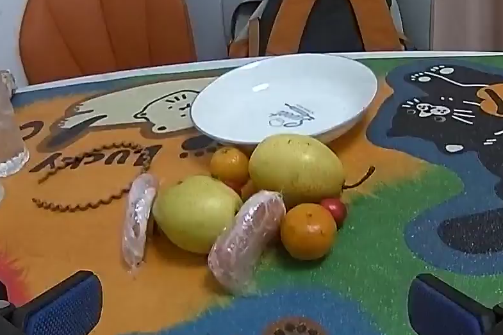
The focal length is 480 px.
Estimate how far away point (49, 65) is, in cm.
122.2
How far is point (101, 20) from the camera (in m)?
1.262
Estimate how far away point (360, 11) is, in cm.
87.4
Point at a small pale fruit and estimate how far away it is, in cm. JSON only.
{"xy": [194, 211], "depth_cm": 36.9}
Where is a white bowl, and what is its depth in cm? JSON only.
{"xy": [315, 95], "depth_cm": 56.9}
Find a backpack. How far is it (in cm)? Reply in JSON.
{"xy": [336, 8], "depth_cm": 90.0}
